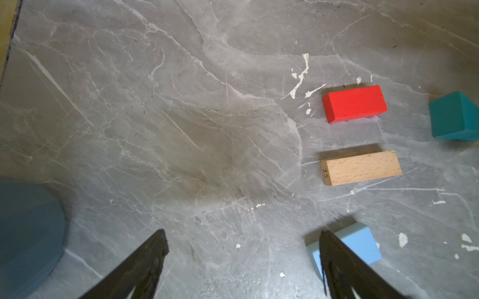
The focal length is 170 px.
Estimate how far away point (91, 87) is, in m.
0.195
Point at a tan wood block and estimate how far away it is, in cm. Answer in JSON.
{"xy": [378, 165], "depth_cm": 16.9}
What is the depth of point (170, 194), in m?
0.175
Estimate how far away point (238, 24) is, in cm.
21.4
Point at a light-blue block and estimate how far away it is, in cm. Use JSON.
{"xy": [356, 237], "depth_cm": 15.6}
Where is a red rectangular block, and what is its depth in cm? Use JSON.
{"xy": [358, 103], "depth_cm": 18.2}
